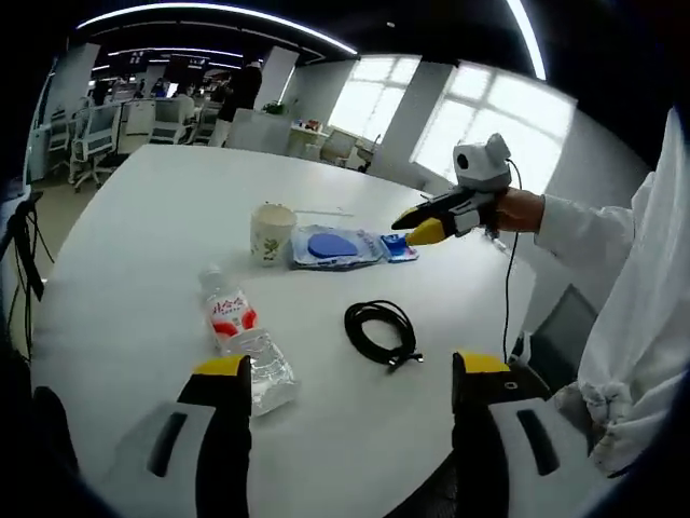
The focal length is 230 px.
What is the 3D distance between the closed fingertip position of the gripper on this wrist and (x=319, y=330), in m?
0.17

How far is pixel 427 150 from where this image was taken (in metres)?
2.67

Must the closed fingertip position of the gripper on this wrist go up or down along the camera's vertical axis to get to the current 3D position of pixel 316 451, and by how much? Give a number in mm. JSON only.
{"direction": "down", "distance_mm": 131}

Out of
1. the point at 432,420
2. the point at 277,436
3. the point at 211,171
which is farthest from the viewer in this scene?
the point at 211,171

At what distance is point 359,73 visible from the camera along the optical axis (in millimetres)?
3419

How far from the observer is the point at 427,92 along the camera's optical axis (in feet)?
8.03

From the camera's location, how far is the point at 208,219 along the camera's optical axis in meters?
0.37

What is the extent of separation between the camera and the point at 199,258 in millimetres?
289

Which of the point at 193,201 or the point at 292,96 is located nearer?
the point at 193,201

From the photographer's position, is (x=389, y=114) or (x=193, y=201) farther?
(x=389, y=114)

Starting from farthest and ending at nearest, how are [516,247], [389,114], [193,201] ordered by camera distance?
[389,114] → [516,247] → [193,201]

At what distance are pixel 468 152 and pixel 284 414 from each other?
1.210ft

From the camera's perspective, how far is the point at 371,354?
0.899 ft

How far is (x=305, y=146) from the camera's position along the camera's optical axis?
293.0cm

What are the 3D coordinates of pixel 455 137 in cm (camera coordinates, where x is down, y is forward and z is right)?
(-149.1, 233.8, 129.0)

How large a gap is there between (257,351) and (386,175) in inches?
129.31

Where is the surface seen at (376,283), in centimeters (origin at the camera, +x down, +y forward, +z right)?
(4.9, 42.7, 4.7)

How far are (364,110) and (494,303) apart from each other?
3.96 meters

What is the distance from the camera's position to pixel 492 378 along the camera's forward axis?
74 millimetres

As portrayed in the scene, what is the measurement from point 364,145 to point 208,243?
11.885 feet

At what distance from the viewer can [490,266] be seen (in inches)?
34.32

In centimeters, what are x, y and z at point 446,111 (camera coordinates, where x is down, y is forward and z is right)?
(-191.4, 235.2, 124.8)

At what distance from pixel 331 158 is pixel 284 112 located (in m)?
1.24

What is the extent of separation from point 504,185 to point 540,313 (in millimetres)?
2316

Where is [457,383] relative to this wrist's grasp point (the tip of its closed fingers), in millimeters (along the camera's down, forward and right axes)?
(6, -43, 49)

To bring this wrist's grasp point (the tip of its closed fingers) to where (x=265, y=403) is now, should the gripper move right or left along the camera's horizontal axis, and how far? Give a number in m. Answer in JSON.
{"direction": "left", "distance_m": 0.079}

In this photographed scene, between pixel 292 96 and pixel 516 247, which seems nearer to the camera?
pixel 516 247
